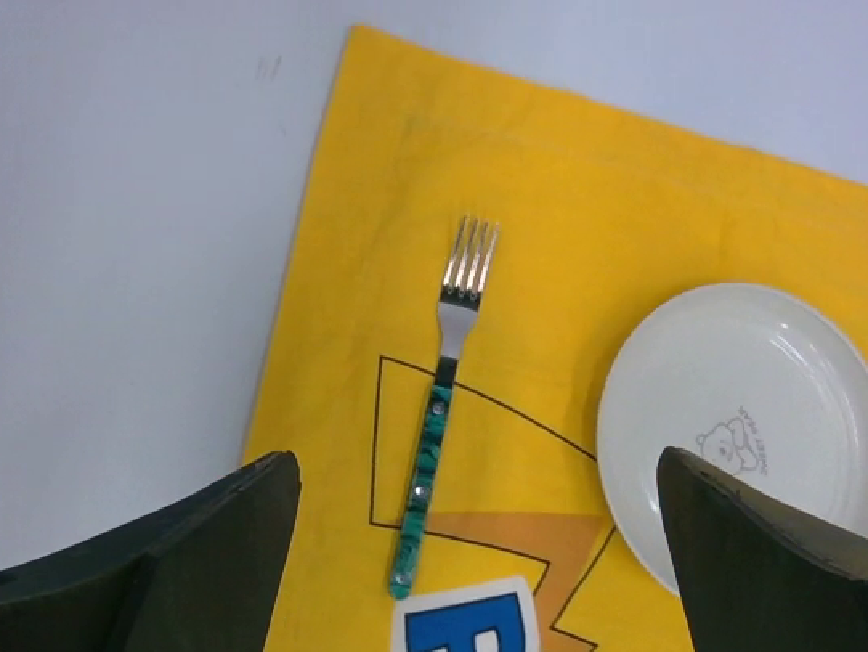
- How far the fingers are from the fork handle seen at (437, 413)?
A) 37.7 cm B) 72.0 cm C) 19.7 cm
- C
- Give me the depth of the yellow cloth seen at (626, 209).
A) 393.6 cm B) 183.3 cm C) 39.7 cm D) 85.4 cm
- C
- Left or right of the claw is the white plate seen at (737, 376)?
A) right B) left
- A
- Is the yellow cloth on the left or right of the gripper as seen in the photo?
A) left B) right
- B
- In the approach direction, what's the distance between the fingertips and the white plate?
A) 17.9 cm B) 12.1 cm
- A
